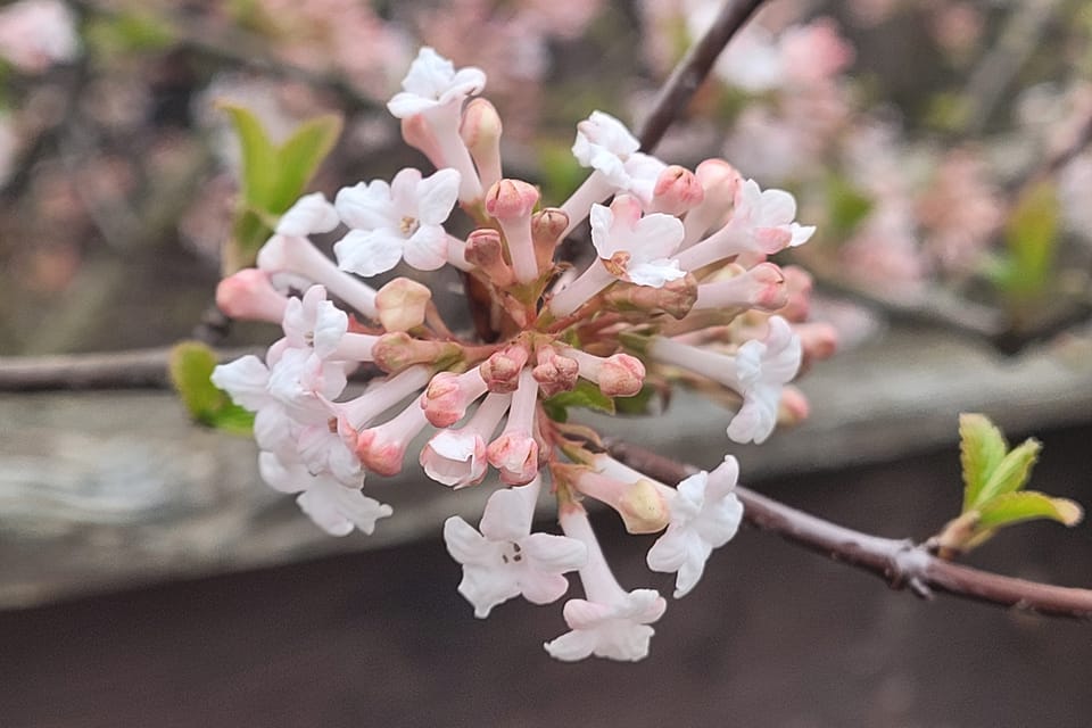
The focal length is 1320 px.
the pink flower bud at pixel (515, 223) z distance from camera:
10.8 centimetres.
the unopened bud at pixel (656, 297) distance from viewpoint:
10.9 centimetres.
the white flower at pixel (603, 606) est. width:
1.0 centimetres.
